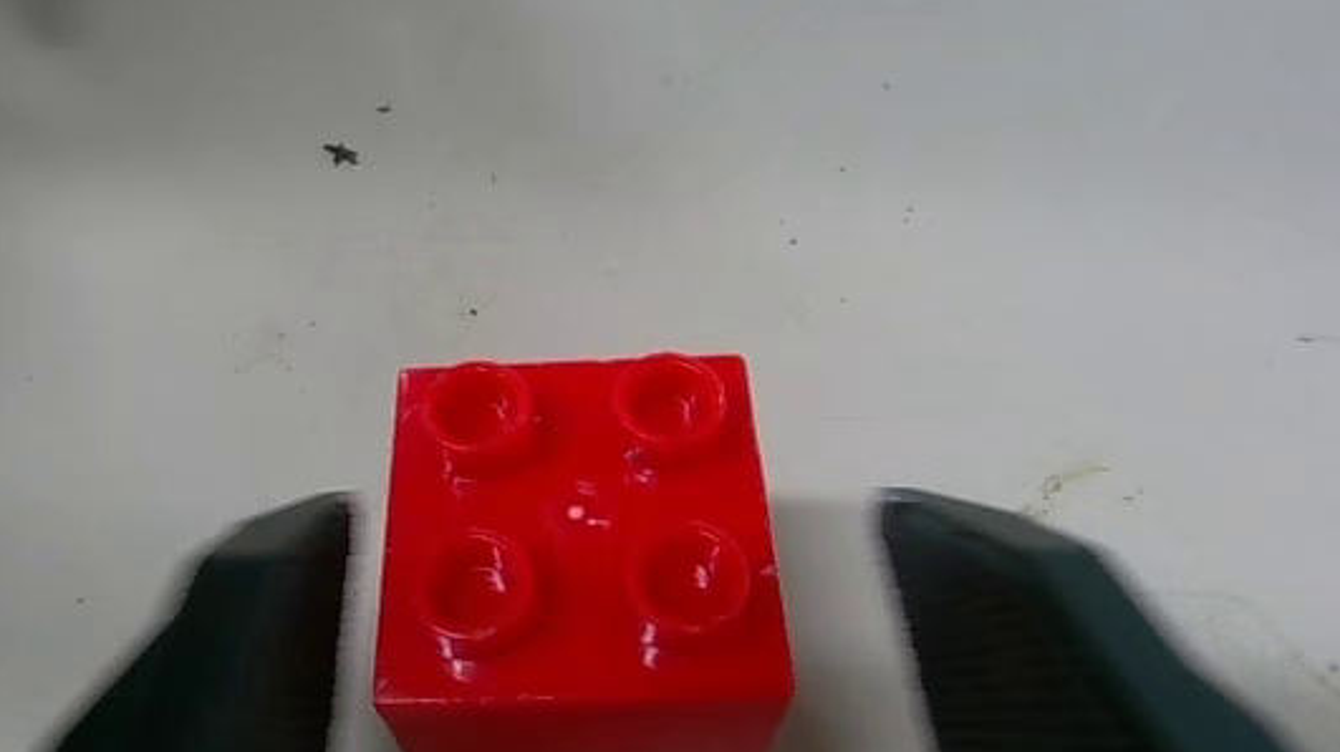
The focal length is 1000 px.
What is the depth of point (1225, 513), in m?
0.120
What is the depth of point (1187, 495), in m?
0.122
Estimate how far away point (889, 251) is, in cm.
14.5
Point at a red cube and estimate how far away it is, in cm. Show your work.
Location: (584, 642)
Opposite edges: (382, 590), (778, 581)
Span in pixels = sqrt((778 - 382)^2 + (590 - 581)^2) = 396 px
Real span ≈ 3.4 cm
Distance from the camera = focal length * real span / span in pixels = 1000 * 3.4 / 396 = 8.6 cm
